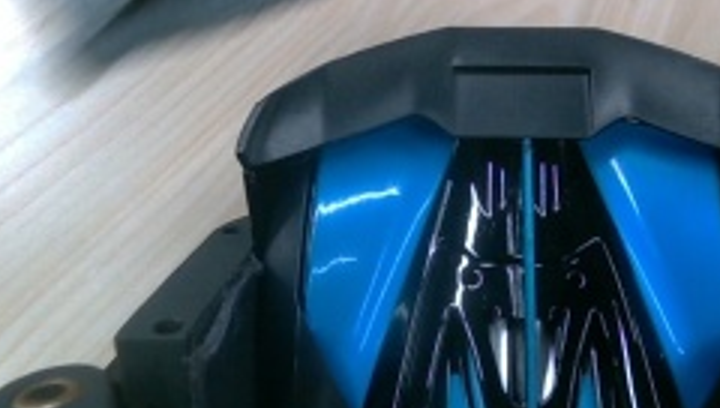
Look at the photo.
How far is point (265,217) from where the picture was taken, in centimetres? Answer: 7.8
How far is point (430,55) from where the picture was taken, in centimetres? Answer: 7.5
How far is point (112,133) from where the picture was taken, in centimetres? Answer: 23.6
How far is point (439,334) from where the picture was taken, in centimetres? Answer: 7.2
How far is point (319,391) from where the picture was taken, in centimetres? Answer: 7.2
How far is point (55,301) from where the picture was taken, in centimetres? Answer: 19.9
